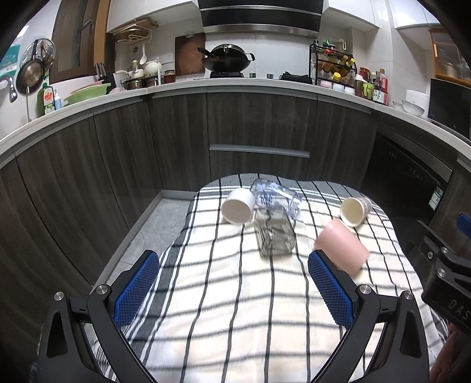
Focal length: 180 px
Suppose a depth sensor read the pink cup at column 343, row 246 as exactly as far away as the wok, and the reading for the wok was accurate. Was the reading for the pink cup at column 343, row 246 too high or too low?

Too high.

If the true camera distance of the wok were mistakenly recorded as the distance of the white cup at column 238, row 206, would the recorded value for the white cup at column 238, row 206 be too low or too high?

Too high.

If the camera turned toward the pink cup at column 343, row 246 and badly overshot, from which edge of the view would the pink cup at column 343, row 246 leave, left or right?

Left.

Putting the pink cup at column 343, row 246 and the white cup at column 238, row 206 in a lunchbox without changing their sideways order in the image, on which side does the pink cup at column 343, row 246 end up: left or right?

Right.

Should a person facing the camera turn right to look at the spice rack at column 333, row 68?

No.

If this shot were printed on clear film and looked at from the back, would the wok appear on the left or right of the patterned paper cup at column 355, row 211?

Right.

